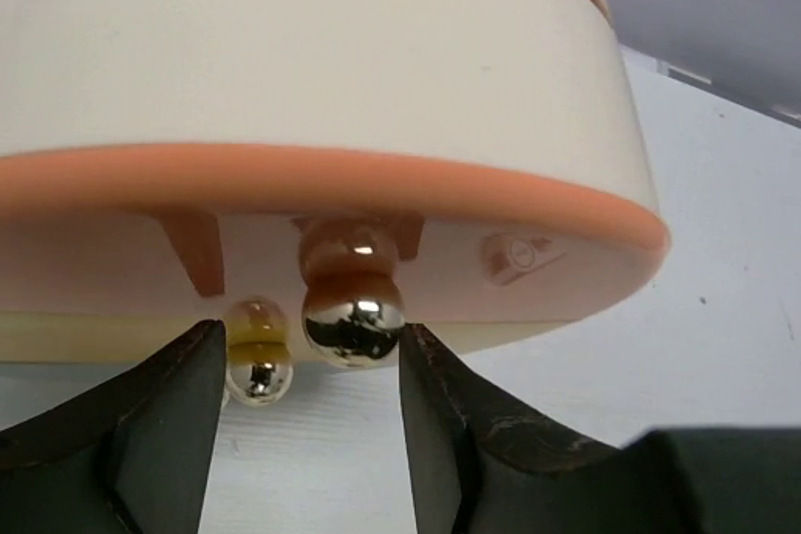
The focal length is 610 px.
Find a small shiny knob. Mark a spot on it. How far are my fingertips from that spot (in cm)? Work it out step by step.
Where the fingertips would meet: at (309, 336), depth ≈ 14.9 cm
Small shiny knob: at (351, 311), depth ≈ 12.9 cm
Forward = object depth − fingertip depth = 12.9 − 14.9 = -2.0 cm
Right of the fingertips ≈ 1.0 cm
Down from the fingertips ≈ -0.7 cm
Straight-line distance = √(forward² + right² + down²) = √((-2.0)² + 1.0² + (-0.7)²) = 2.3 cm
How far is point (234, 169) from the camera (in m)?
0.089
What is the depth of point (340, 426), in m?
0.349
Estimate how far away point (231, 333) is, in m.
0.184
